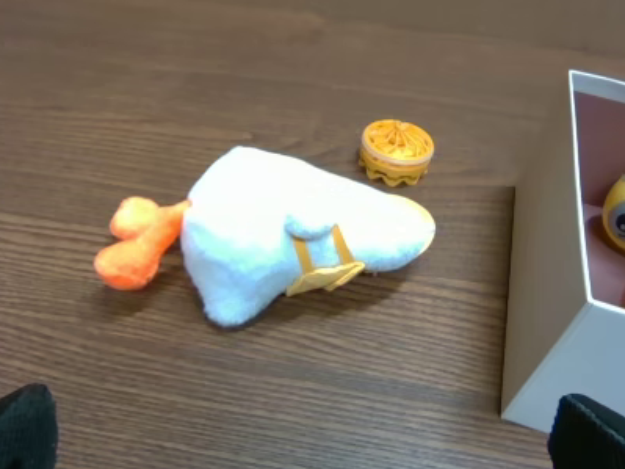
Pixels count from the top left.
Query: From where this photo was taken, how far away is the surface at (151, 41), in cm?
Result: Close to 48.6 cm.
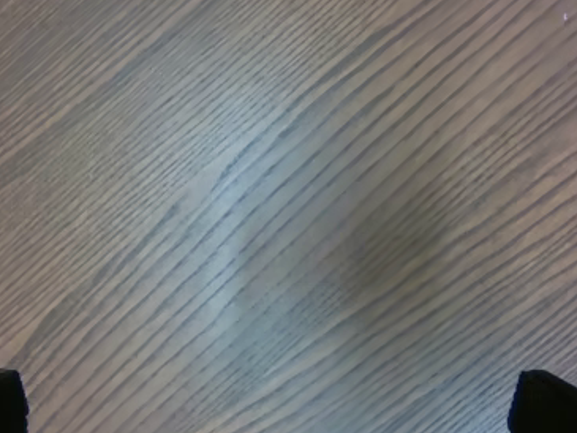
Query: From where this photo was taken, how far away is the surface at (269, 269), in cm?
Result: Close to 32.1 cm.
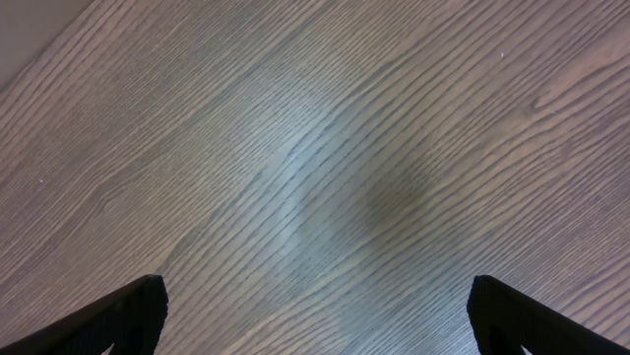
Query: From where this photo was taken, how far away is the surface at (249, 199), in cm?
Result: Close to 32.6 cm.
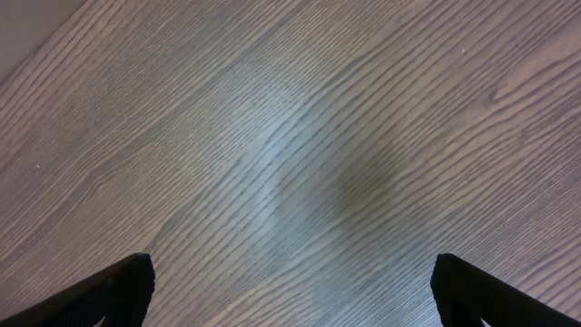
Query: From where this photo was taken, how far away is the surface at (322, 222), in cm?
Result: Close to 31.9 cm.
